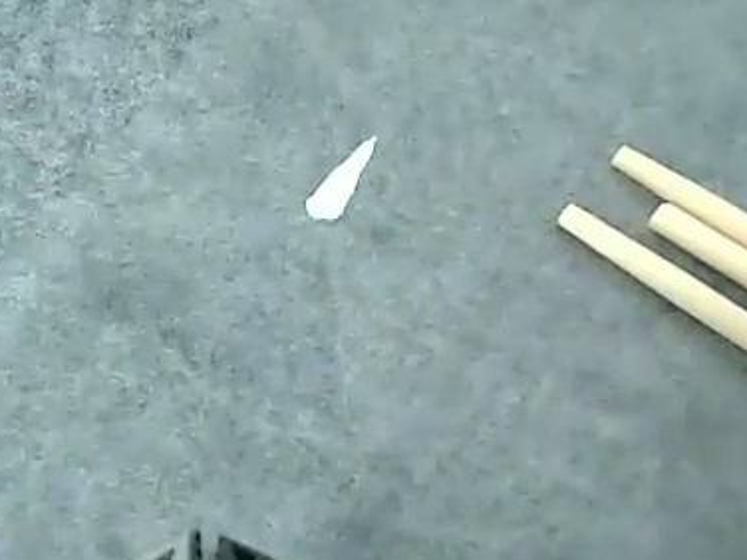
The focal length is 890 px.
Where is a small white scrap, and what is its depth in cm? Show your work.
Location: (338, 181)
Edges: (312, 220), (374, 148)
Size in pixels = √((374 − 312)² + (220 − 148)²) = 95 px
Physical size ≈ 2.0 cm
Distance from the camera = focal length × physical size / size in pixels = 890 × 2.0 / 95 = 18.7 cm
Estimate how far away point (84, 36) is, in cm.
19.7
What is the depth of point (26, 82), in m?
0.195
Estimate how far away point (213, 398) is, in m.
0.171
